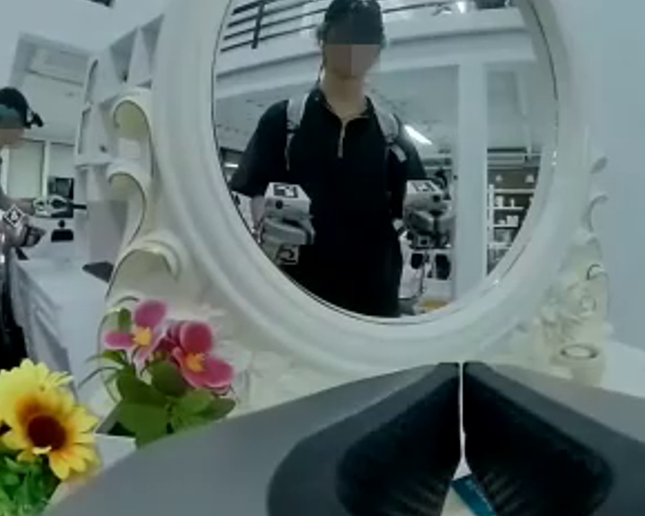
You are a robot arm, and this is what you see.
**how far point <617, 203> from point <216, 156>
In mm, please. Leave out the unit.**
780

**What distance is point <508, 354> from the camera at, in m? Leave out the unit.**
0.395

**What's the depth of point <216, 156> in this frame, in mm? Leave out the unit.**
325

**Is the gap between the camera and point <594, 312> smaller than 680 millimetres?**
yep

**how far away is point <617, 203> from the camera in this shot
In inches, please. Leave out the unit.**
21.5

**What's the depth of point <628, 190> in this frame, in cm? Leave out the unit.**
52.6

